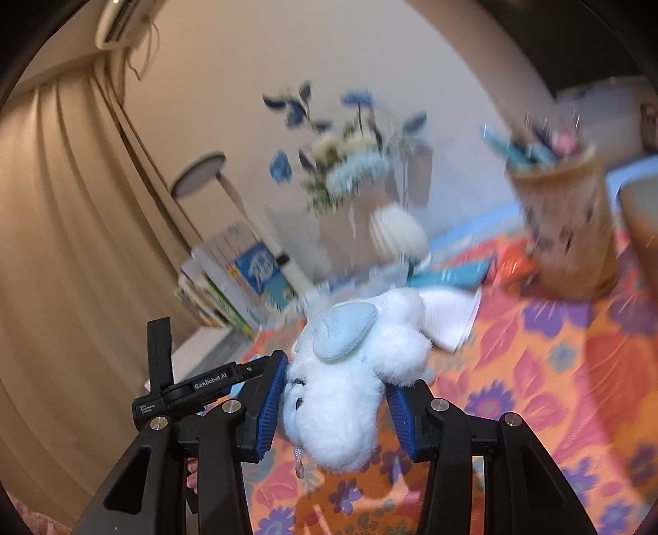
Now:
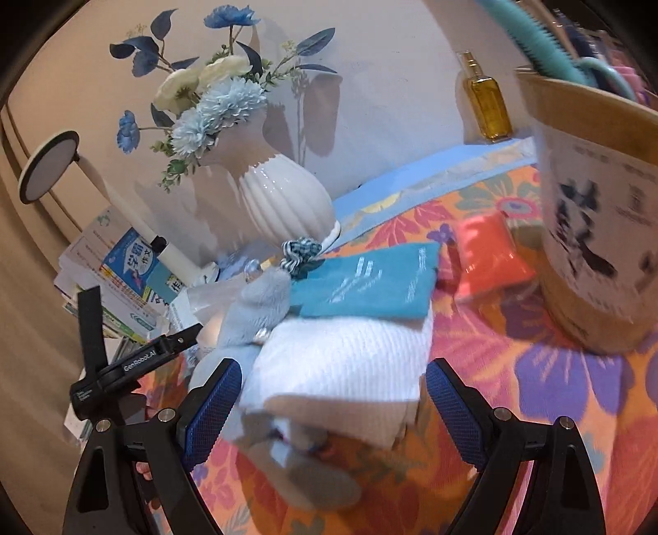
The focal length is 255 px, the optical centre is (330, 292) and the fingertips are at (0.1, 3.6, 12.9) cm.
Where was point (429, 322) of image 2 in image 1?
[478, 296]
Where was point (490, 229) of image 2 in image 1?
[516, 248]
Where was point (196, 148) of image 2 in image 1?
[346, 194]
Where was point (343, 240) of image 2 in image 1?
[433, 262]
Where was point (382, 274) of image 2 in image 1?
[456, 277]
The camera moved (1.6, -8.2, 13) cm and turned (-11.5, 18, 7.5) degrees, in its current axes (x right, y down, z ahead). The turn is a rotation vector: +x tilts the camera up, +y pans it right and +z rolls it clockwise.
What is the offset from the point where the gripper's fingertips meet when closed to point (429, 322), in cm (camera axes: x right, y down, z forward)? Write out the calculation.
Same point in image 1: (478, 296)
Lens distortion: significant, but it mostly cancels in the depth
With the camera's turn undone = (478, 296) rotated by (11.5, -18, -7.5) degrees = (383, 234)
Parallax in y = 234 − 322 = -88 px
Pixels from centre = 234 − 292 = -58 px
Depth = (focal length × move down − pixels from centre × move ahead) ÷ parallax = (255 × (-8.2) − (-58) × 13) ÷ (-88) = (-2091 − (-754)) ÷ (-88) = -1337 ÷ (-88) = 15.2 cm
Right of the camera ≈ 6.3 cm
Down from the camera ≈ 1.9 cm
Offset = (right, down, depth) − fingertips = (6.3, 1.9, 15.2) − (0.1, 3.6, 12.9) = (6.2, -1.7, 2.3) cm
Is that point where the fingertips would close? no
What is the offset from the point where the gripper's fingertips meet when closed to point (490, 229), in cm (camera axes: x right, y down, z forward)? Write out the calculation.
Same point in image 1: (516, 248)
Lens distortion: too large to triangulate
Estimated depth ≈ 13.5 cm
Right of the camera ≈ 10.2 cm
Down from the camera ≈ -4.0 cm
Offset = (right, down, depth) − fingertips = (10.2, -4.0, 13.5) − (0.1, 3.6, 12.9) = (10.1, -7.6, 0.6) cm
Is that point where the fingertips would close? no
